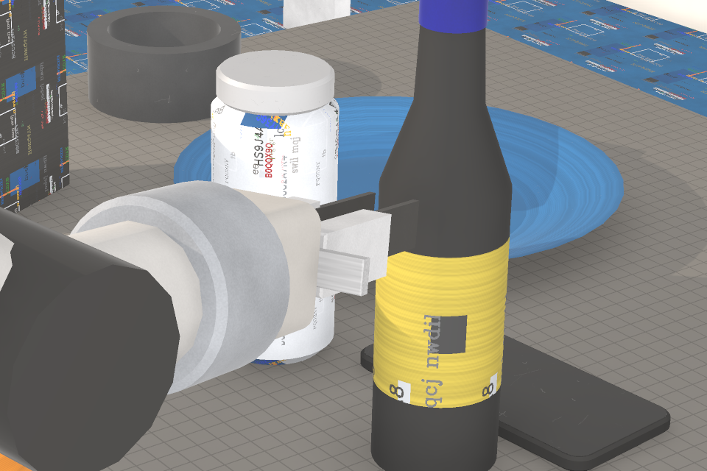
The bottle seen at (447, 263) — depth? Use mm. 950 mm
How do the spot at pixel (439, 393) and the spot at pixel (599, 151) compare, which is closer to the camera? the spot at pixel (439, 393)
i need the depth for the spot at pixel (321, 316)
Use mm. 1097 mm
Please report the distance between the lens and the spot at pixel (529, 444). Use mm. 1022 mm
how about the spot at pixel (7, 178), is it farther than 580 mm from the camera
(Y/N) Y
